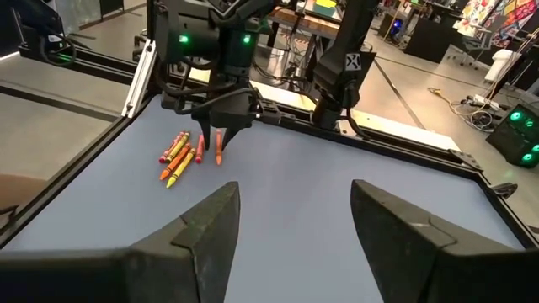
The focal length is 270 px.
Input: If the left and right halves of the photo were swapped, would the red crayon at (x=178, y=137) end up in the right half?
Output: Yes.
Input: To push the red crayon at (x=178, y=137) aside, should the gripper travel along the right or left part of the frame?
Output: Left.
